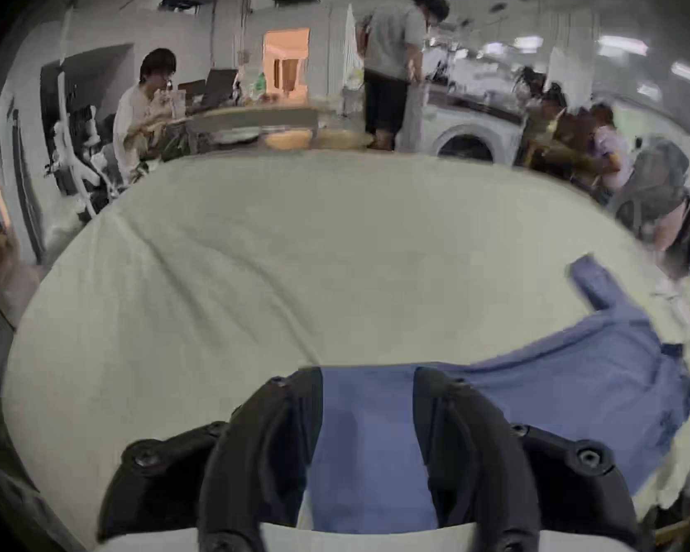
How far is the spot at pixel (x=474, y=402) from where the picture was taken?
The z-distance from the camera to the spot at pixel (x=474, y=402) is 6.5 cm.

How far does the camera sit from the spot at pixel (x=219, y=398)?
The range from the camera to the spot at pixel (x=219, y=398) is 18.3 cm.

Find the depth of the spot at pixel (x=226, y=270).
From where the picture was taken, the spot at pixel (x=226, y=270) is about 29.6 cm away.

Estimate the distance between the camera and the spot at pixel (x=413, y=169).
The camera sees the spot at pixel (x=413, y=169) at a depth of 63.2 cm.

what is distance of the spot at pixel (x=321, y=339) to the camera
The scene depth at the spot at pixel (x=321, y=339) is 23.3 cm.

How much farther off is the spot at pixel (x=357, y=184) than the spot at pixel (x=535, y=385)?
How much farther the spot at pixel (x=357, y=184) is than the spot at pixel (x=535, y=385) from the camera: 36.6 cm.

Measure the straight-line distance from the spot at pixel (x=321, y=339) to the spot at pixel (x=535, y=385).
A string stretched from the spot at pixel (x=321, y=339) to the spot at pixel (x=535, y=385) would measure 21.1 cm.

